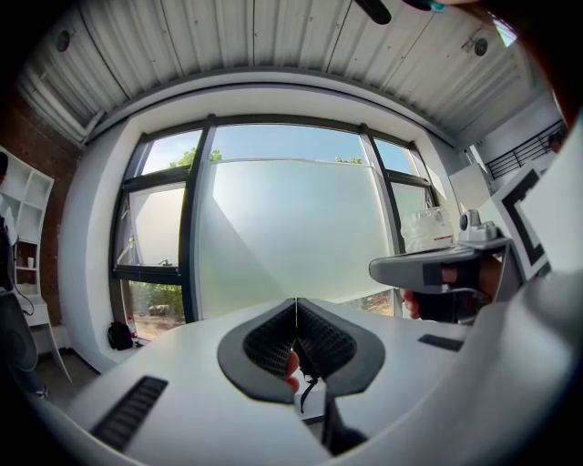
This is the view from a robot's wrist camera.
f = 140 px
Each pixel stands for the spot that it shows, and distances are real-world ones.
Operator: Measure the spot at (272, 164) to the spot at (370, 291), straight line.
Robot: 1.357 metres
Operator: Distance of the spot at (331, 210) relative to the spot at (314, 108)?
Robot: 1.060 metres
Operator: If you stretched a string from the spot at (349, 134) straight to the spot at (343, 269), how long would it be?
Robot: 1.452 metres
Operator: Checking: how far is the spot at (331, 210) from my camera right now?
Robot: 1.080 metres
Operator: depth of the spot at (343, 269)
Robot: 1.016 metres
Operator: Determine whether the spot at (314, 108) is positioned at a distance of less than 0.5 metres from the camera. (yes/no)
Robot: no
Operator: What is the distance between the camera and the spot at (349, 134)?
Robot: 1.298 metres
